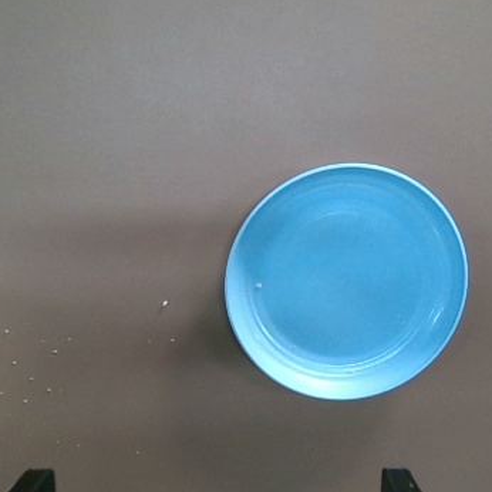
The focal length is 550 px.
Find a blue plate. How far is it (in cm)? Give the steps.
Position in the image: (346, 273)
Opposite edges: (225, 281), (467, 281)
Size in pixels = 467 - 225 = 242 px
Physical size ≈ 19.8 cm
Depth = focal length · physical size / size in pixels = 550 · 19.8 / 242 = 45.0 cm
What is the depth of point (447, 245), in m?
0.449
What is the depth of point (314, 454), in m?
0.509
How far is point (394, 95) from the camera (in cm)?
43.8
